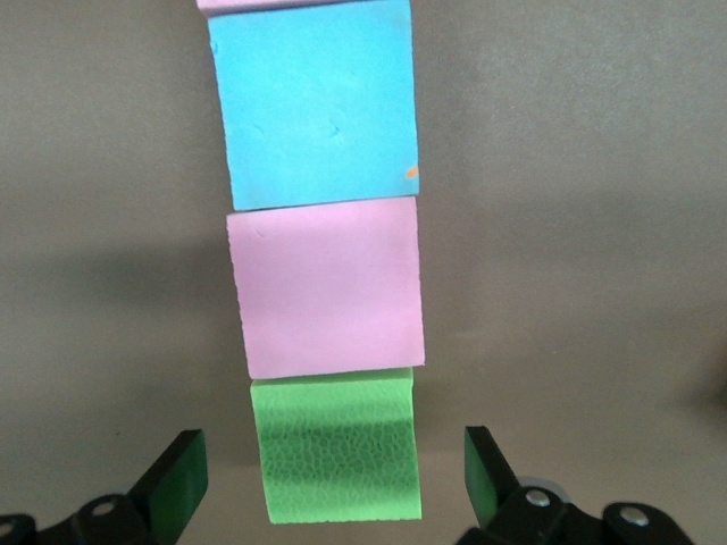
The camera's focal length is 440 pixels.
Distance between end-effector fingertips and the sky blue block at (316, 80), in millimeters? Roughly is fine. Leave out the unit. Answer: 123
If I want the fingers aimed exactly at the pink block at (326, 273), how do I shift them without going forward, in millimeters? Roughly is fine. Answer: left: 2, up: 62
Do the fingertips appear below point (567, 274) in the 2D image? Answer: yes
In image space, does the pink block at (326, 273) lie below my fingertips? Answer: no
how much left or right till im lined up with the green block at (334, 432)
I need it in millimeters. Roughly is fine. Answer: left: 1
